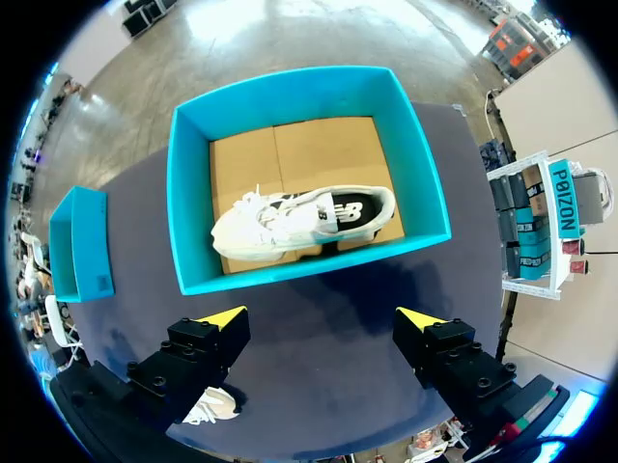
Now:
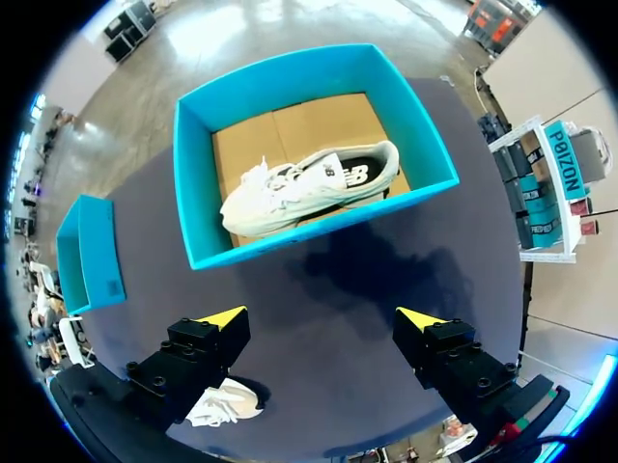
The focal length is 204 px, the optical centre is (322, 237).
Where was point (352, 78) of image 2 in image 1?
[362, 101]
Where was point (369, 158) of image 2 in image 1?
[365, 196]
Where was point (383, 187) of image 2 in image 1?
[375, 229]
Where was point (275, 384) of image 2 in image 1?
[254, 390]
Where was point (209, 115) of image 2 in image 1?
[208, 124]
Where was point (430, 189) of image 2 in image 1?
[421, 241]
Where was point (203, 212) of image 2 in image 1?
[194, 229]
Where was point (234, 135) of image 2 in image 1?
[232, 148]
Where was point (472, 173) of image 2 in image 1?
[468, 212]
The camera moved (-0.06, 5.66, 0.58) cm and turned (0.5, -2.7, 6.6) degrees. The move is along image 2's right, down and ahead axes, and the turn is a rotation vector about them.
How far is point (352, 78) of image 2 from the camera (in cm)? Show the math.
In image 1: (362, 101)
Lens distortion: too large to triangulate
Depth ≈ 32.1 cm
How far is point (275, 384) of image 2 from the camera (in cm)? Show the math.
In image 1: (254, 390)
Lens distortion: too large to triangulate
Depth ≈ 34.5 cm
